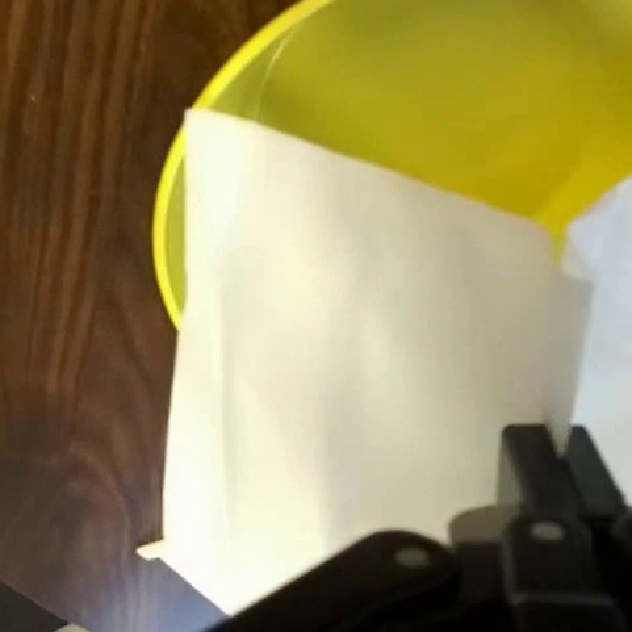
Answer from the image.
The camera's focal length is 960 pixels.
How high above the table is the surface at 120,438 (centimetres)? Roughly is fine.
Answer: 0
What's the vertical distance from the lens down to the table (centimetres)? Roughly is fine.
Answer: 28
